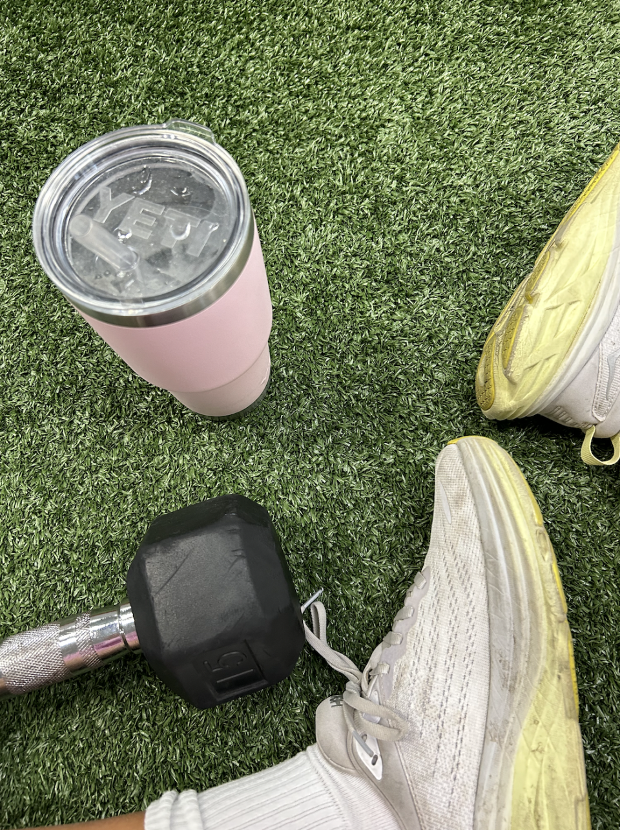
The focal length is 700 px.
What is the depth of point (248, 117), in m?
0.58
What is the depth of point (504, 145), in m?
0.57
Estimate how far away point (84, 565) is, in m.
0.51
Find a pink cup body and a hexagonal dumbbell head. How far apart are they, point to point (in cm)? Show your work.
Pink cup body: pixel (206, 347), depth ≈ 37.2 cm
Hexagonal dumbbell head: pixel (215, 602), depth ≈ 40.3 cm
Offset across the image ≈ 14.3 cm
Depth offset = 40.3 - 37.2 = 3.1 cm
Distance = sqrt(offset across the image^2 + depth offset^2) = sqrt(14.3^2 + 3.1^2) = 14.6 cm
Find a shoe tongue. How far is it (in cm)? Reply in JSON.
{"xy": [333, 733], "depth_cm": 43.9}
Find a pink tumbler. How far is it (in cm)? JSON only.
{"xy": [164, 260], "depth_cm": 35.1}
